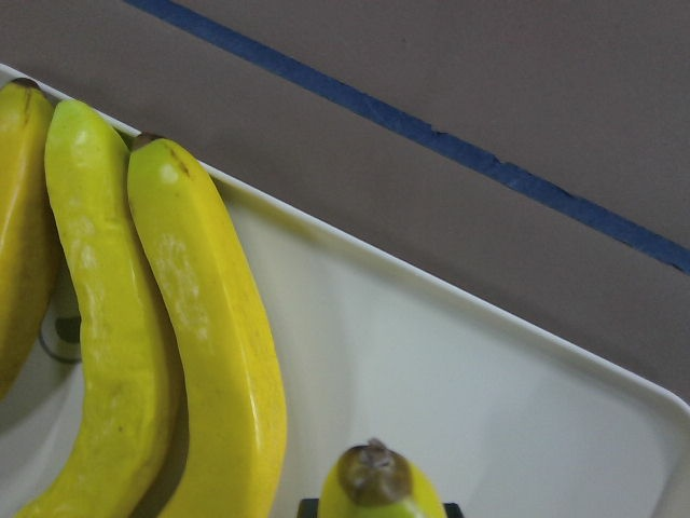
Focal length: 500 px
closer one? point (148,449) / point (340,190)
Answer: point (148,449)
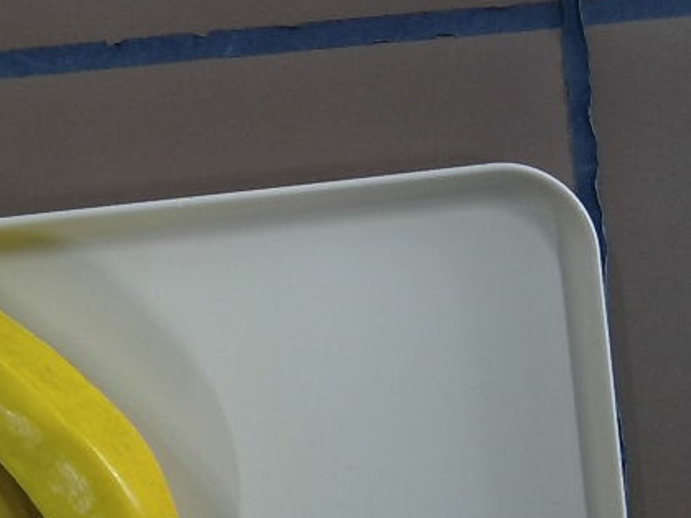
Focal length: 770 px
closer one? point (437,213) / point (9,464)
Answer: point (9,464)
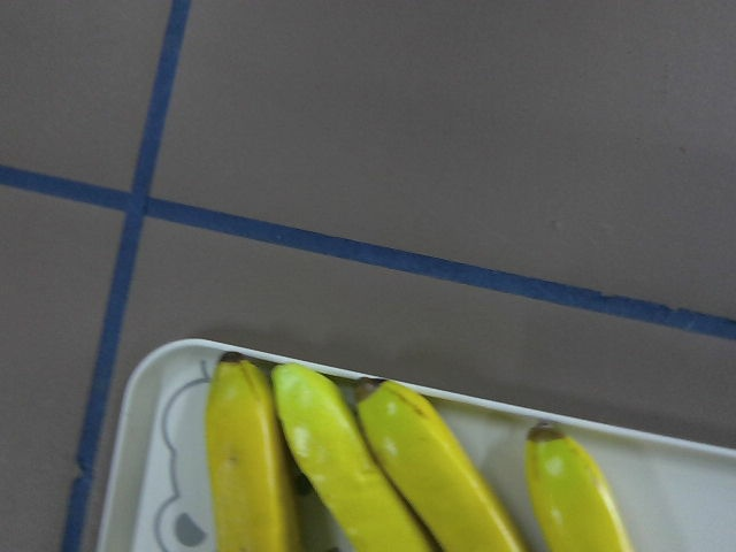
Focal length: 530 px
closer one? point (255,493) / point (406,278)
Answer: point (255,493)
